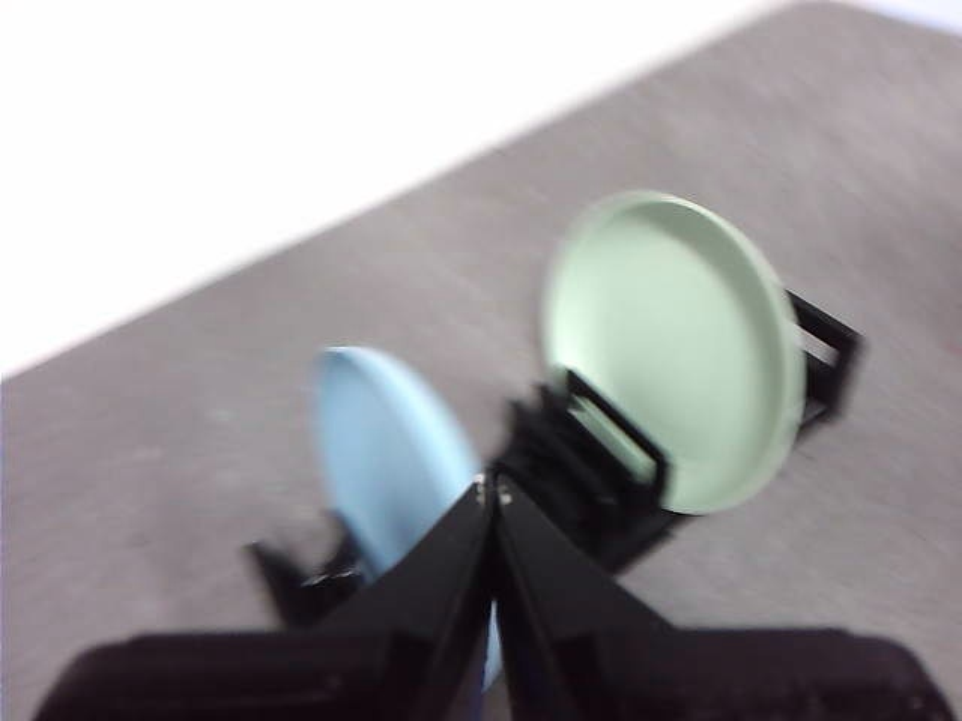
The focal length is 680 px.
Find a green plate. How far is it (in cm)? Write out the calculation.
Pixel: (669, 311)
Endpoints: (582, 219), (779, 463)
Size in the image = √((779 − 582)² + (463 − 219)²) = 314 px
Actual size ≈ 19.9 cm
Depth = focal length × actual size ÷ size in the image = 680 × 19.9 ÷ 314 = 43.1 cm
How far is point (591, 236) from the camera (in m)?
0.462
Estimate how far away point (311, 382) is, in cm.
61.2
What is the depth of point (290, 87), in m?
0.672
